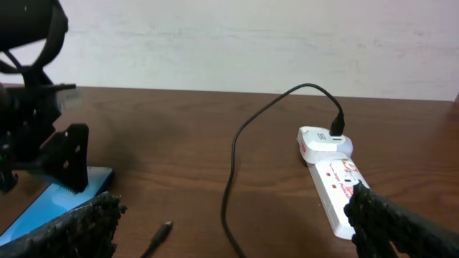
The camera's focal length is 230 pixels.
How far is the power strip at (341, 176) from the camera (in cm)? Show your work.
True size ≈ 6.1 cm
Endpoints: (316, 187), (358, 170)
Apparent size = √((358 − 316)² + (187 − 170)²) = 45 px
Depth = focal length × true size / apparent size = 230 × 6.1 / 45 = 31.2 cm
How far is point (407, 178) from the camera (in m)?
0.343
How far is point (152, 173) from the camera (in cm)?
34.8
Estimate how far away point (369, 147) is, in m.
0.410
